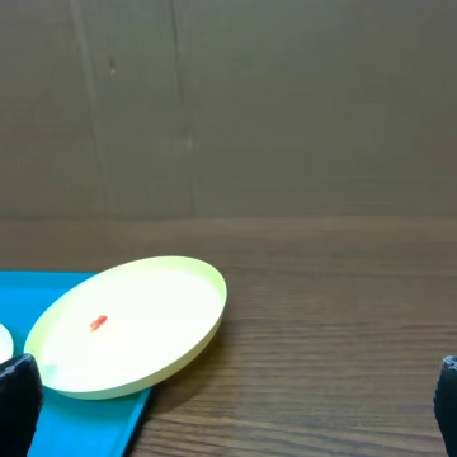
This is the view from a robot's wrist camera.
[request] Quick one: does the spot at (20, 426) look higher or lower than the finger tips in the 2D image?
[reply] lower
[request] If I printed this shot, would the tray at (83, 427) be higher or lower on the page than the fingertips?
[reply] lower
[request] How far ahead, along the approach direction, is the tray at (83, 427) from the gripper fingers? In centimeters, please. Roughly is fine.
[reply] 14cm
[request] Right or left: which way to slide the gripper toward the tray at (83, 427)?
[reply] left
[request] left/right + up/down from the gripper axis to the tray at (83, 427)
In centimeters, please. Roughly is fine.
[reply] left by 11cm / down by 19cm
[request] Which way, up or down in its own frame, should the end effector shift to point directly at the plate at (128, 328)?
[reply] down
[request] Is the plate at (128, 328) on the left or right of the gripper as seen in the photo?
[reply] left
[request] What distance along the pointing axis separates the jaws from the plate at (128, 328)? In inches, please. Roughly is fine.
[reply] 10in
